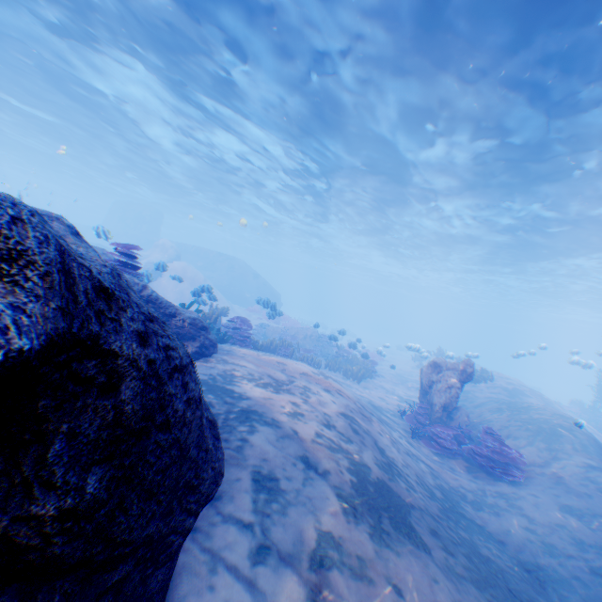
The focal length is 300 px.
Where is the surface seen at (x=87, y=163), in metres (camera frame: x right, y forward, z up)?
(-25.30, 35.75, 16.37)

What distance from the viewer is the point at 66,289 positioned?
1.22 metres

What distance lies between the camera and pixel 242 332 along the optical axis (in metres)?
11.9

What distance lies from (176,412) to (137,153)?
3306cm

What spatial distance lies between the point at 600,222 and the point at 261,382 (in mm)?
23318

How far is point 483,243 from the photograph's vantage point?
89.5 feet

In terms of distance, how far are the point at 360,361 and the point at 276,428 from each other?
50.3 ft

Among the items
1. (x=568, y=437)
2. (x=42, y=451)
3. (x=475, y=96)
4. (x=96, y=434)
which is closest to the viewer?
(x=42, y=451)

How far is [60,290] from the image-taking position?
1.19 metres

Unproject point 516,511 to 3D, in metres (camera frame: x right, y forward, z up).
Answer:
(4.76, 6.64, -4.64)

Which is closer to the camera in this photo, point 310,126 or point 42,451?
point 42,451

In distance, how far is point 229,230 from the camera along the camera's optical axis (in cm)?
5725

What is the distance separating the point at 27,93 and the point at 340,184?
23.3 meters

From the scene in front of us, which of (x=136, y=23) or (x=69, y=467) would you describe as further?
(x=136, y=23)

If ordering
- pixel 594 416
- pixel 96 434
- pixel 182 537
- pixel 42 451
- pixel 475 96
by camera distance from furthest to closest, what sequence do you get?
pixel 594 416 > pixel 475 96 > pixel 182 537 > pixel 96 434 > pixel 42 451

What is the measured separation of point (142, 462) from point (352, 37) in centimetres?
1351

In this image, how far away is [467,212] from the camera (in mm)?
21734

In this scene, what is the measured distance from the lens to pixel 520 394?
15078 millimetres

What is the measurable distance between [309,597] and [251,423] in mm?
2203

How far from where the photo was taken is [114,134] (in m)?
24.8

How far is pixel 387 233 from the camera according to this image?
32188 millimetres

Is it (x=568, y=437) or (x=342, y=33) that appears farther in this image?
(x=342, y=33)

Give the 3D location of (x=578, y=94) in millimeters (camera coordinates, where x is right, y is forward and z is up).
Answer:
(9448, 10266, 7042)
